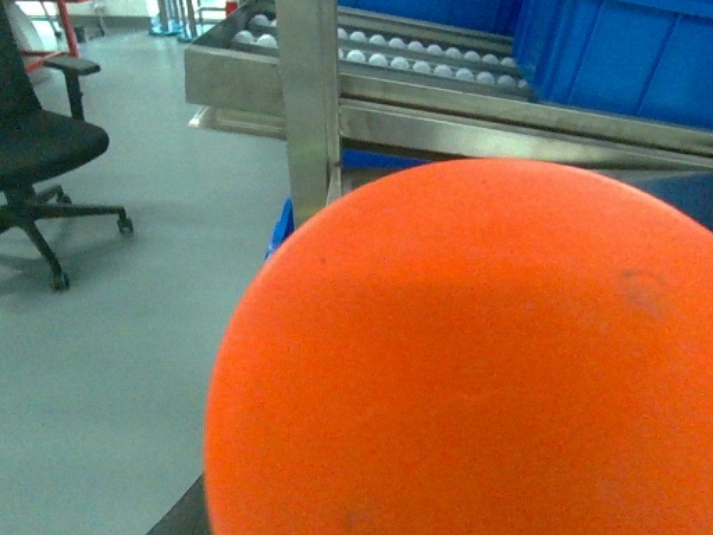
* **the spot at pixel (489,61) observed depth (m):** 1.04
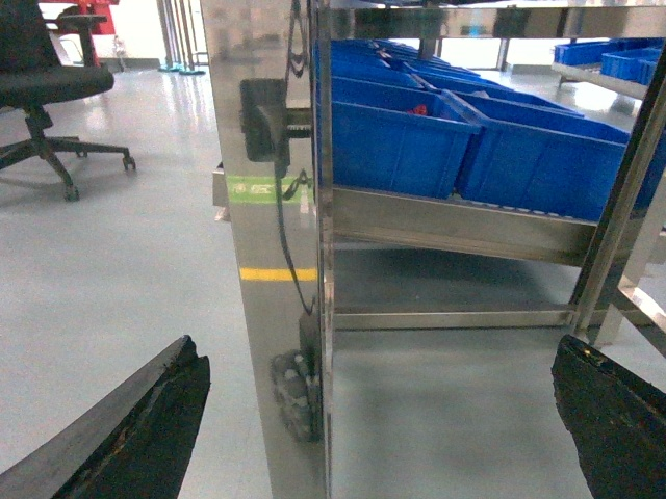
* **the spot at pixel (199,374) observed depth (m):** 0.09
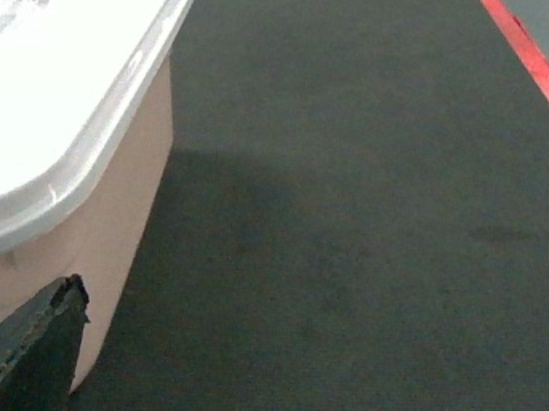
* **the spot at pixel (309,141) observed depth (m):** 0.57
